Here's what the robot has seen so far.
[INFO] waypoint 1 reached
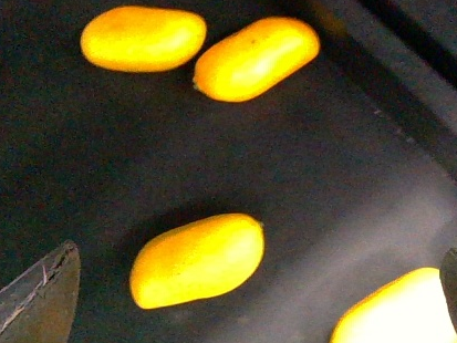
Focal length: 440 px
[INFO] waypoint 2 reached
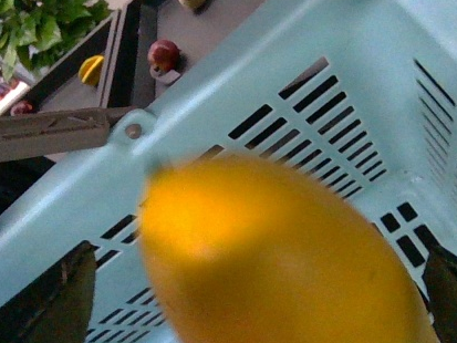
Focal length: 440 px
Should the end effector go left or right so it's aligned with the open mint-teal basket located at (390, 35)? Right.
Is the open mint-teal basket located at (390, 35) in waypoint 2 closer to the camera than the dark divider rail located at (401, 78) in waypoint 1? Yes.
